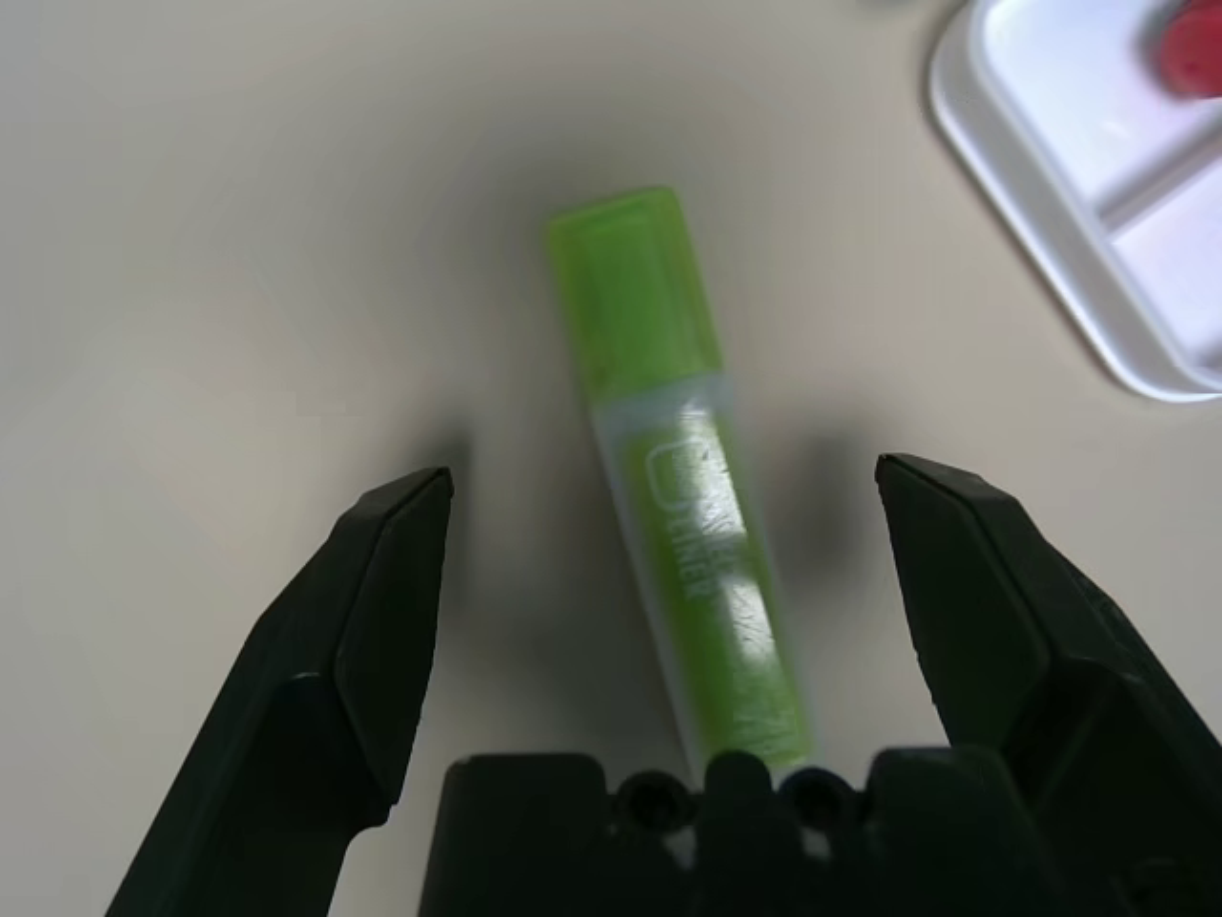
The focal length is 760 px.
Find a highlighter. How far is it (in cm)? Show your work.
Pixel: (678, 518)
Edges: (615, 506), (736, 476)
Size in the image = sqrt((736 - 615)^2 + (506 - 476)^2) = 125 px
Physical size ≈ 2.2 cm
Depth = focal length * physical size / size in the image = 760 * 2.2 / 125 = 13.4 cm
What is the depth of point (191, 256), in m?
0.137
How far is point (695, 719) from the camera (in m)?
0.137
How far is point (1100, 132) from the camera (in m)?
0.133
